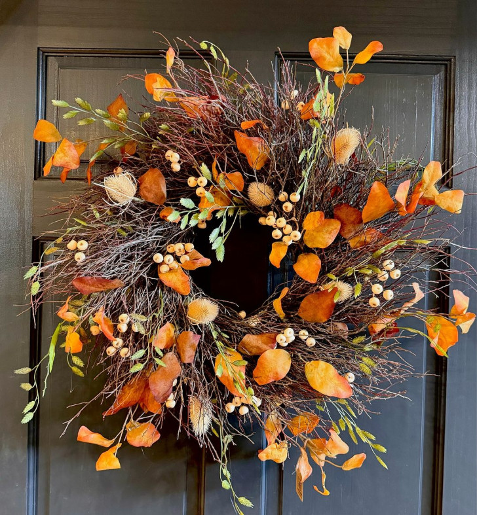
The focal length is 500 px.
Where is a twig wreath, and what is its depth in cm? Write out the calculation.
Location: (308, 223)
Edge pixels: (236, 508), (285, 63)
Size in the image = √((285 - 236)² + (508 - 63)²) = 448 px
True size ≈ 66.1 cm
Distance = focal length × true size / size in the image = 500 × 66.1 / 448 = 73.8 cm
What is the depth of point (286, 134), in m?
0.72
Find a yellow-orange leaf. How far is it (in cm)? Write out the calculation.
Location: (327, 379)
Edge pixels: (305, 364), (350, 396)
Size in the image = √((350 - 305)² + (396 - 364)²) = 55 px
True size ≈ 7.3 cm
Distance = focal length × true size / size in the image = 500 × 7.3 / 55 = 66.4 cm
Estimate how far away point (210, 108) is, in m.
0.72
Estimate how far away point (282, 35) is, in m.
0.88
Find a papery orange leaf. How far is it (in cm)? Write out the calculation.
Location: (164, 377)
Edge pixels: (156, 400), (173, 353)
Size in the image = √((173 - 156)² + (400 - 353)²) = 50 px
True size ≈ 6.9 cm
Distance = focal length × true size / size in the image = 500 × 6.9 / 50 = 69.0 cm
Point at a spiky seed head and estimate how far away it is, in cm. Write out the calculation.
Location: (344, 144)
Edge pixels: (335, 162), (353, 127)
Size in the image = √((353 - 335)² + (162 - 127)²) = 39 px
True size ≈ 5.5 cm
Distance = focal length × true size / size in the image = 500 × 5.5 / 39 = 70.5 cm
